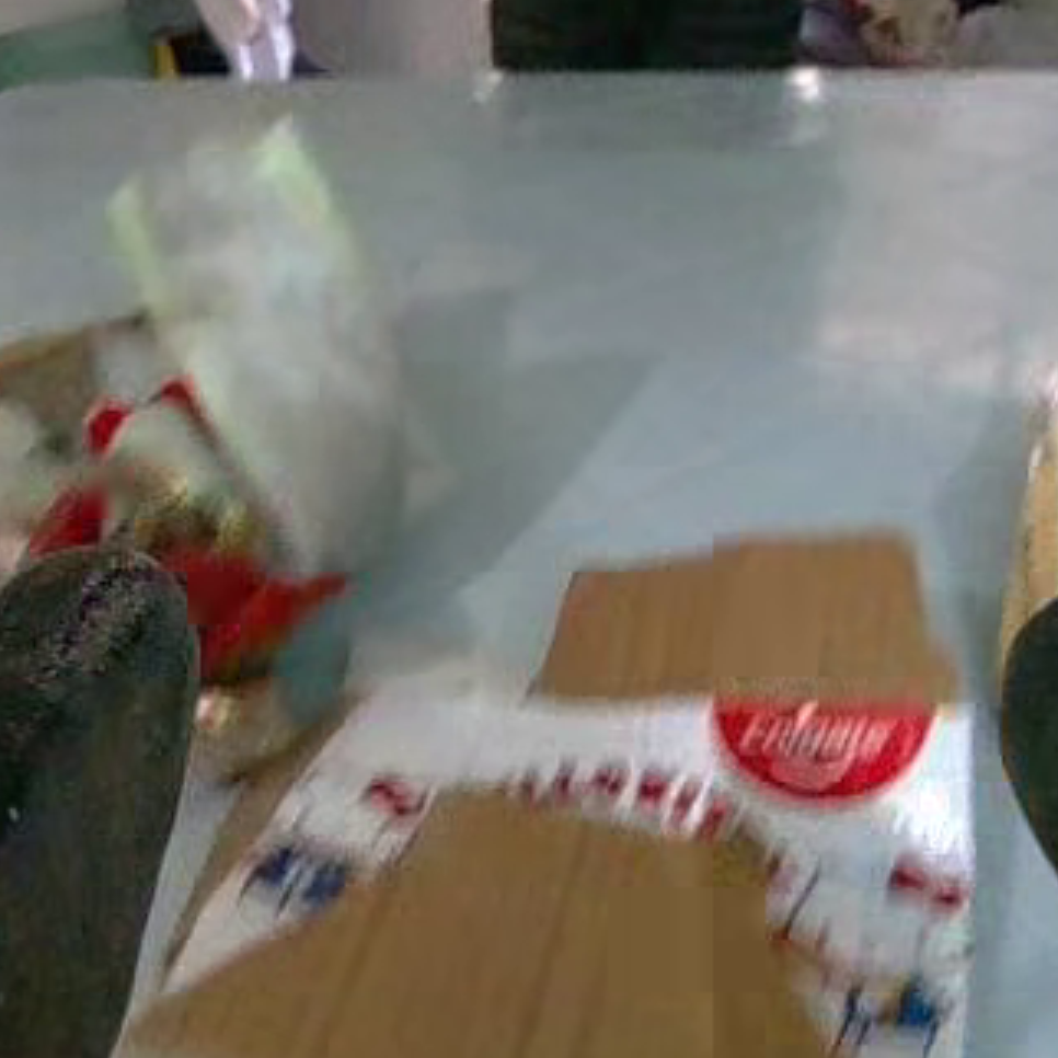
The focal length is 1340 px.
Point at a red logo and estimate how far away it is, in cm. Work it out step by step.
Position in the image: (813, 750)
Opposite edges: (726, 747), (916, 756)
Span in the image = sqrt((916 - 726)**2 + (756 - 747)**2) = 190 px
Physical span ~ 3.0 cm
Distance from the camera = focal length * physical span / span in the image = 1340 * 3.0 / 190 = 21.2 cm
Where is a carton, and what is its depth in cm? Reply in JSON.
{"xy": [543, 1043], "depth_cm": 17.9}
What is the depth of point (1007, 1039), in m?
0.187
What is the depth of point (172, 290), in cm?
27.9
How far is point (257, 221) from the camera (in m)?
0.287
